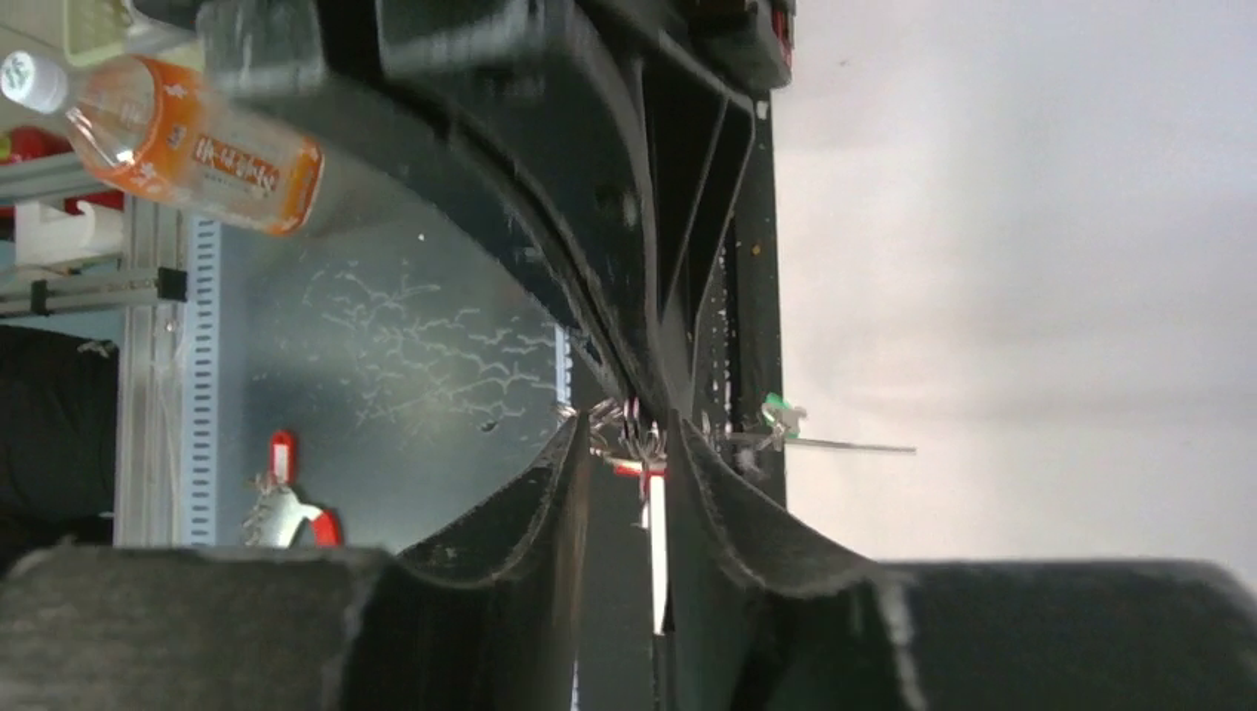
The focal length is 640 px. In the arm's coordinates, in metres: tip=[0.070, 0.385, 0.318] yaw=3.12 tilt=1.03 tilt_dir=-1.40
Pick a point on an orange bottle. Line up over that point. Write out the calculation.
Orange bottle: at (172, 147)
Going straight down, the gripper lands at: (639, 427)
Offset right in the picture ≈ -0.371 m
Offset up in the picture ≈ 0.184 m
Picture right, in the arm's axes = (cos(yaw), sin(yaw)) = (cos(3.12), sin(3.12)) = (-1.000, 0.022)
Picture up, in the arm's axes = (-sin(yaw), cos(yaw)) = (-0.022, -1.000)
Move = offset right × picture right + offset up × picture up = -0.371 × (-1.000, 0.022) + 0.184 × (-0.022, -1.000) = (0.367, -0.192) m
Target = tip + move = (0.070, 0.385) + (0.367, -0.192) = (0.437, 0.193) m
Length of the move = √(0.367² + (-0.192)²) = 0.414 m
Lined up to begin with (within 0.02 m)? 0.414 ≥ 0.02, so no
